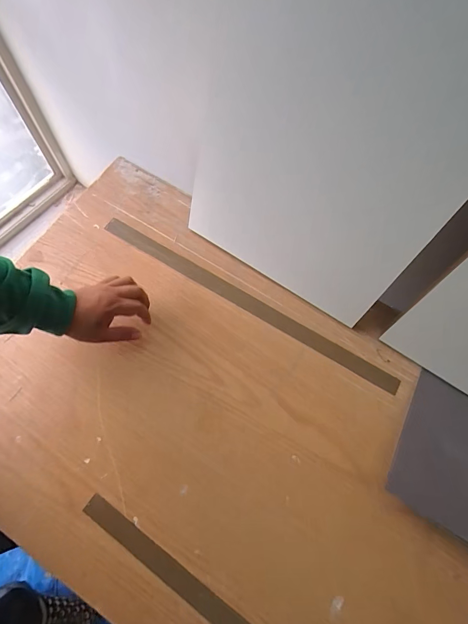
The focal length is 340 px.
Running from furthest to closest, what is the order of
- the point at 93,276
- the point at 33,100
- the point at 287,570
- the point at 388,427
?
the point at 33,100
the point at 93,276
the point at 388,427
the point at 287,570

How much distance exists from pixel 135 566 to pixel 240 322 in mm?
376

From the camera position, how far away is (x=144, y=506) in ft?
1.574

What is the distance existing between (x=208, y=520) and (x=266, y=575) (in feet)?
0.336

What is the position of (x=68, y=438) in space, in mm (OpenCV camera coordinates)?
(-247, 188, 508)

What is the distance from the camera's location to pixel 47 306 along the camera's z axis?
0.459m

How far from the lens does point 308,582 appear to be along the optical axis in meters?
0.453

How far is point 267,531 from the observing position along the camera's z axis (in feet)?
1.546

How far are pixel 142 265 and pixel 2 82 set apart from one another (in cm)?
92.2

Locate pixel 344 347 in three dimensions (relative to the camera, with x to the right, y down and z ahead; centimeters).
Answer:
(18.4, 5.9, 56.8)

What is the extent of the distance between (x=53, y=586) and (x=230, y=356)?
88.0 cm

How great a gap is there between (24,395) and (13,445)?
72mm

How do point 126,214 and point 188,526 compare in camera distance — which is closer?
point 188,526

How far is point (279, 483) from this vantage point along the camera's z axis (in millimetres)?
494

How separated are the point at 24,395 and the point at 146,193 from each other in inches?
16.28

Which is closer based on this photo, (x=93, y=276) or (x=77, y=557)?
(x=77, y=557)

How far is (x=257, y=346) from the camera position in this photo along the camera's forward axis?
567mm

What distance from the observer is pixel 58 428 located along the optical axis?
51.2 cm

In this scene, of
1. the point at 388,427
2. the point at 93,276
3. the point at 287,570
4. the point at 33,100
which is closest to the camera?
the point at 287,570

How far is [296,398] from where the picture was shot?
54.2cm

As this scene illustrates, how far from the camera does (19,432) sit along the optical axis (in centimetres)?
50.9

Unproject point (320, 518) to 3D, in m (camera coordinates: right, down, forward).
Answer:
(0.121, 0.288, 0.476)

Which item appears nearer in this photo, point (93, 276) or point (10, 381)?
point (10, 381)
